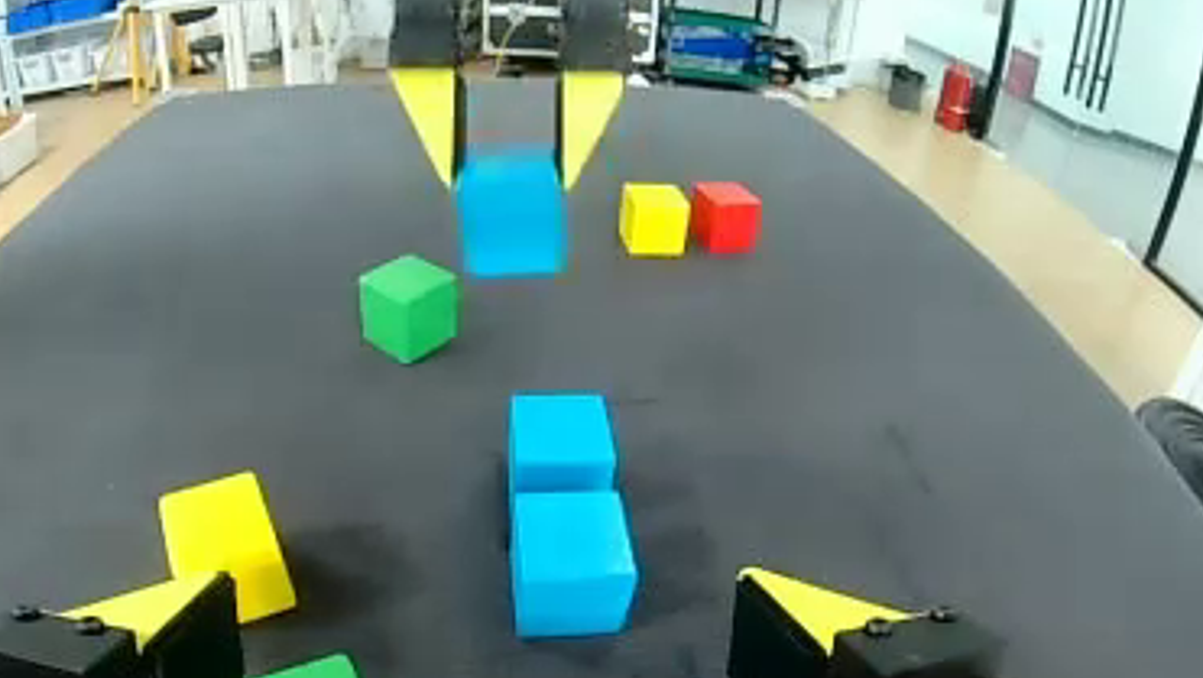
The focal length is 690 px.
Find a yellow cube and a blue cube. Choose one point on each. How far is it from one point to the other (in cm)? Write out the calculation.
Yellow cube: at (218, 527), depth ≈ 16.7 cm
Blue cube: at (572, 556), depth ≈ 16.8 cm
Difference in the image plane ≈ 9.4 cm
Depth difference = 16.8 - 16.7 = 0.1 cm
Straight-line distance = √(difference in the image plane² + depth difference²) = √(9.4² + 0.1²) = 9.4 cm
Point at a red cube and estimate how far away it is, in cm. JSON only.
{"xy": [724, 209], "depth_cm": 36.0}
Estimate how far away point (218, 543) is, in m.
0.163
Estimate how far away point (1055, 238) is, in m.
2.403
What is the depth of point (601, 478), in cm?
20.0
